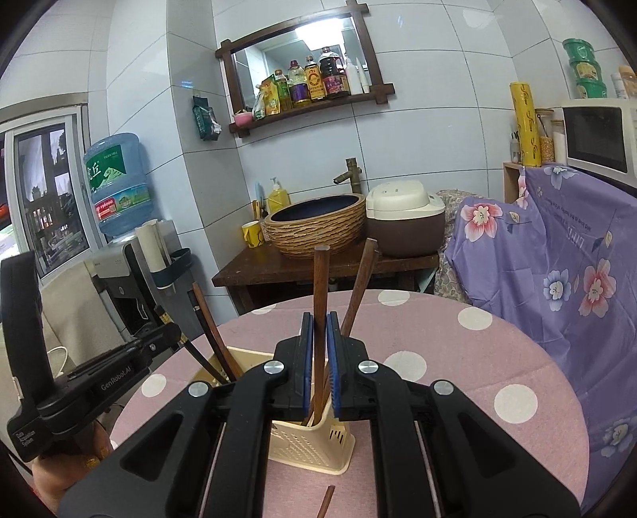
[request] If I'm looking through this camera, how far away is the brown chopstick at x=320, y=287?
[reply] 122 mm
[request] Work out how far the table at x=458, y=378 is from the brown chopstick at x=320, y=287.
[reply] 312 mm
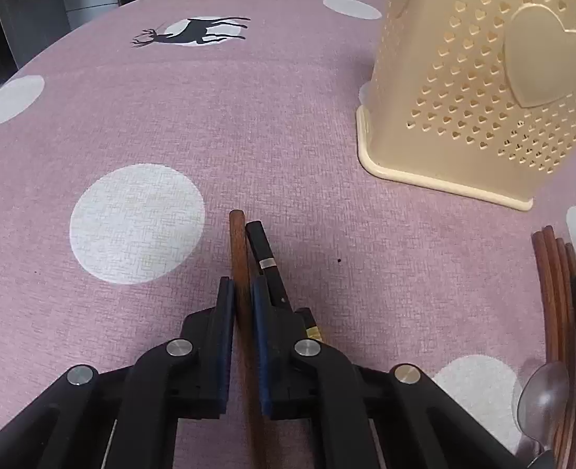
[request] If I'm looking through this camera, how far away is the brown wooden chopstick at x=238, y=251?
[reply] 135 mm
[request] Work out how far the round counter at x=148, y=104 is from the cream perforated utensil holder at x=489, y=73.
[reply] 198 mm
